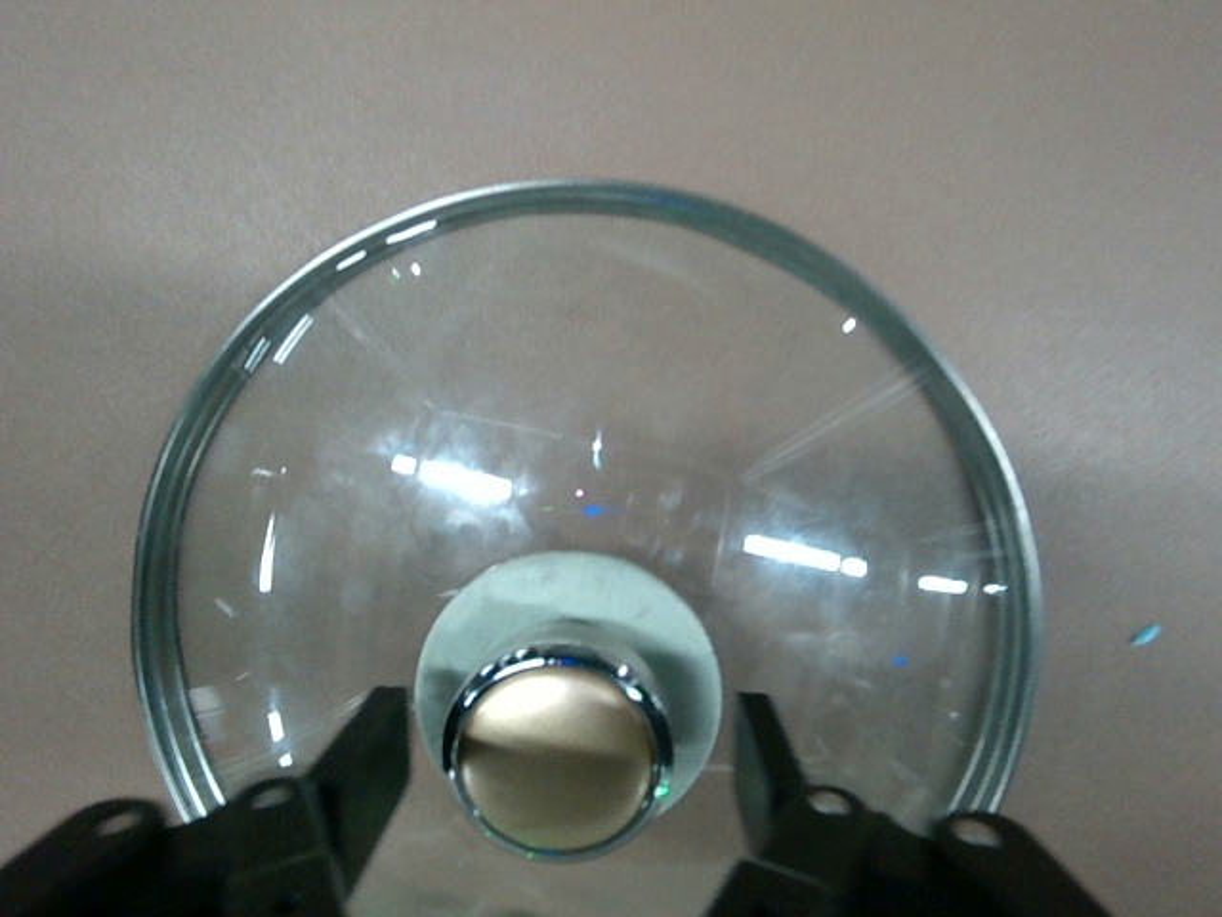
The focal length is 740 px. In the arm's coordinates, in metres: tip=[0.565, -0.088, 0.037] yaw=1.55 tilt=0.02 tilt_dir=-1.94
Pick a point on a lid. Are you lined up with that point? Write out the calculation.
Lid: at (631, 386)
Spot straight below the gripper: (570, 746)
Error right in the image ≈ 0.015 m
Error up in the image ≈ 0.080 m
Image right, in the arm's axes = (cos(yaw), sin(yaw)) = (cos(1.55), sin(1.55)) = (0.021, 1.000)
Image up, in the arm's axes = (-sin(yaw), cos(yaw)) = (-1.000, 0.021)
Move = error right × image right + error up × image up = 0.015 × (0.021, 1.000) + 0.080 × (-1.000, 0.021) = (-0.080, 0.017) m
New position = tip + move = (0.565, -0.088) + (-0.080, 0.017) = (0.485, -0.071) m
Length of the move = √((-0.080)² + 0.017²) = 0.082 m
Lined up (within 0.02 m)? 0.082 ≥ 0.02, so no
